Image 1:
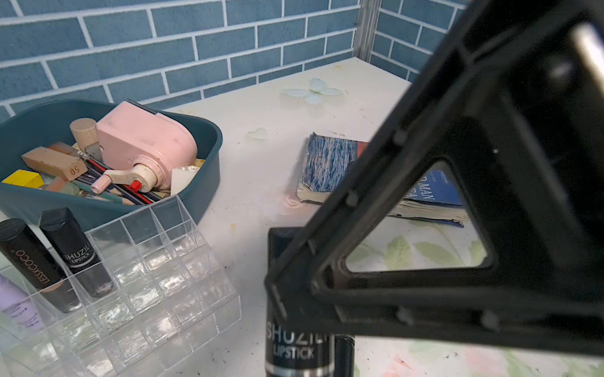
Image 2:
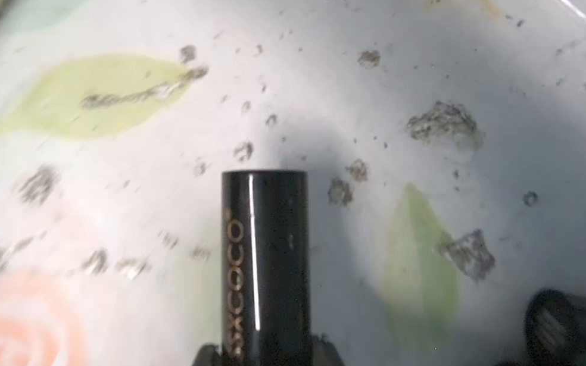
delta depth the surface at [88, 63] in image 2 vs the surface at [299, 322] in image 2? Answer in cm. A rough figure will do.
3
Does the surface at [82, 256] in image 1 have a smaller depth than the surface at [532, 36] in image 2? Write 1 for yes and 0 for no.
0
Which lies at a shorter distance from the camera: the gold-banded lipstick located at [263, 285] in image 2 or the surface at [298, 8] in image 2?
gold-banded lipstick located at [263, 285] in image 2
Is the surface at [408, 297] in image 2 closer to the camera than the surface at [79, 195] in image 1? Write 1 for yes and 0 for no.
1
